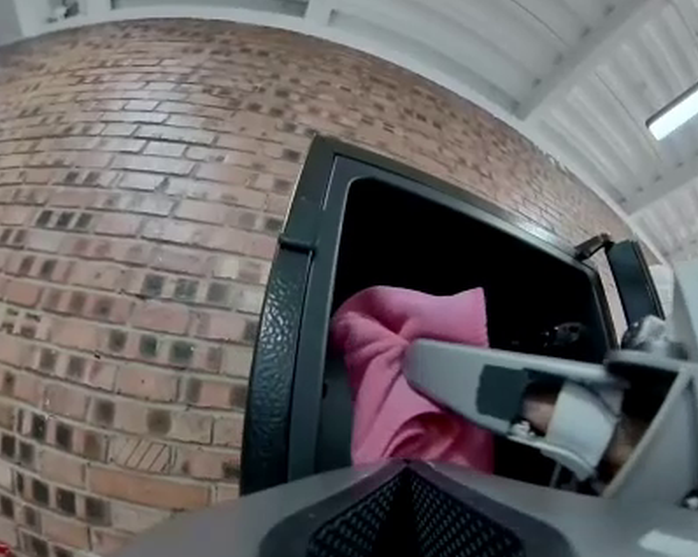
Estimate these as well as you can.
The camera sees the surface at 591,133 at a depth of 61.1 inches.
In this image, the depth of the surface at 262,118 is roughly 30.0 inches.
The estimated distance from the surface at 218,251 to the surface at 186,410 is 12.2 inches.
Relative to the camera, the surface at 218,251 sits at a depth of 21.5 inches.
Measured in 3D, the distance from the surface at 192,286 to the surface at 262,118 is 21.8 inches.
